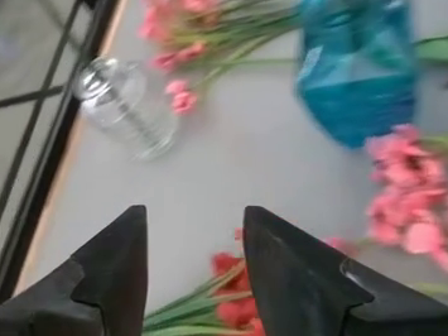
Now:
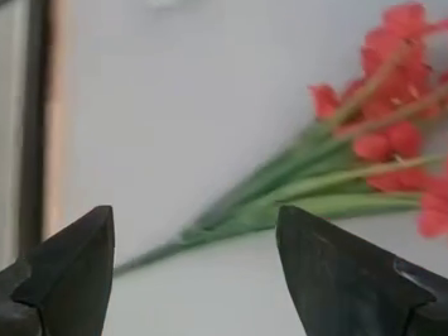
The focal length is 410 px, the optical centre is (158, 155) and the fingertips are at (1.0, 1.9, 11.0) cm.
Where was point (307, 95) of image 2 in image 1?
[208, 258]
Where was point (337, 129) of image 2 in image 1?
[215, 292]
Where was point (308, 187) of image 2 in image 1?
[184, 333]
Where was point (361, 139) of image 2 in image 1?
[224, 305]
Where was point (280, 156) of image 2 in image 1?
[179, 300]
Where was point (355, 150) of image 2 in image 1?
[218, 314]
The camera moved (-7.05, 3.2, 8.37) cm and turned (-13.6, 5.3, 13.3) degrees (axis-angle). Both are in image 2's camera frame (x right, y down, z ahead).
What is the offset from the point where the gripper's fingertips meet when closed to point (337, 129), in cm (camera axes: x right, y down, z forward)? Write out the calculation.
In image 1: (215, 292)
Lens distortion: small
With the camera's turn undone = (215, 292) rotated by (13.6, -5.3, -13.3) degrees = (193, 179)
Shift in x = 193 - 337 = -144 px
Pixels from centre = 193 - 158 = 35 px
Depth = (focal length * move right - pixels from centre * move ahead) / shift = (410 * (-7.05) - 35 * 8.37) / (-144) = (-2890.5 - 292.95) / (-144) = -3183.45 / (-144) = 22.1 cm
Right of the camera = (x - centre x) * depth / focal length = (337 - 158) * 22.1 / 410 = 9.6 cm
Down from the camera = (y - centre y) * depth / focal length = (129 - 155) * 22.1 / 410 = -1.4 cm
From the fingertips = (right, down, depth) - fingertips = (9.6, -1.4, 22.1) - (1.0, 1.9, 11.0) = (8.6, -3.3, 11.1) cm
Would closing now pinch that exact spot? no
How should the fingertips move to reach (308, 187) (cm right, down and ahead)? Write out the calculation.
In image 1: (184, 333)
Lens distortion: small
With the camera's turn undone = (184, 333) rotated by (13.6, -5.3, -13.3) degrees = (172, 221)
Shift in x = 172 - 308 = -136 px
Pixels from centre = 172 - 158 = 14 px
Depth = (focal length * move right - pixels from centre * move ahead) / shift = (410 * (-7.05) - 14 * 8.37) / (-136) = (-2890.5 - 117.18) / (-136) = -3007.68 / (-136) = 22.1 cm
Right of the camera = (x - centre x) * depth / focal length = (308 - 158) * 22.1 / 410 = 8.1 cm
Down from the camera = (y - centre y) * depth / focal length = (187 - 155) * 22.1 / 410 = 1.7 cm
From the fingertips = (right, down, depth) - fingertips = (8.1, 1.7, 22.1) - (1.0, 1.9, 11.0) = (7.1, -0.2, 11.1) cm
Would closing now pinch that exact spot? no
